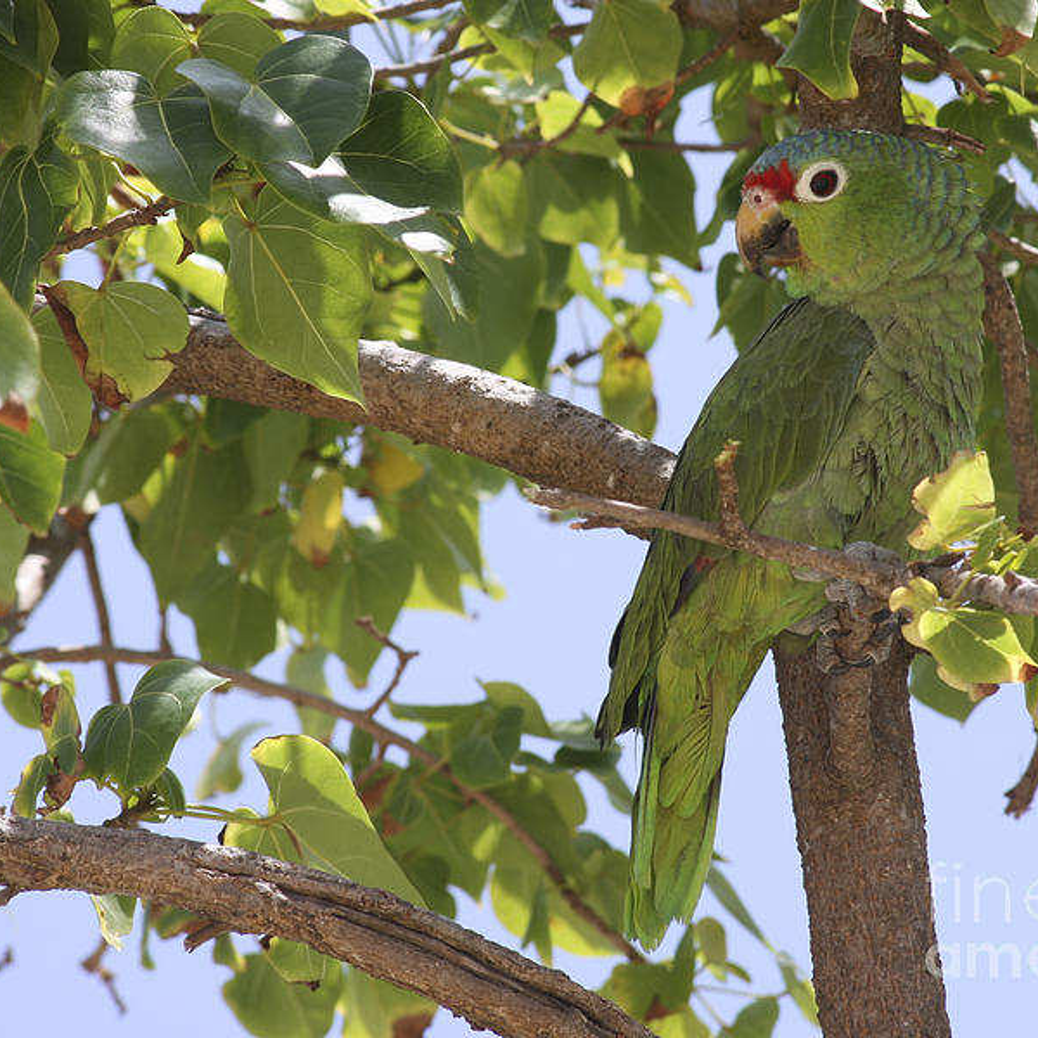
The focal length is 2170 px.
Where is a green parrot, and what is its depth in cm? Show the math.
Location: (796, 462)
Opposite edges: (630, 933), (921, 144)
Apparent size = √((921 - 630)² + (933 - 144)²) = 841 px
Actual size ≈ 32.0 cm
Distance from the camera = focal length · actual size / apparent size = 2170 · 32.0 / 841 = 82.6 cm
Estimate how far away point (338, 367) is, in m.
0.645
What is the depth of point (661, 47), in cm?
77.5
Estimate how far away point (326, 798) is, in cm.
70.4
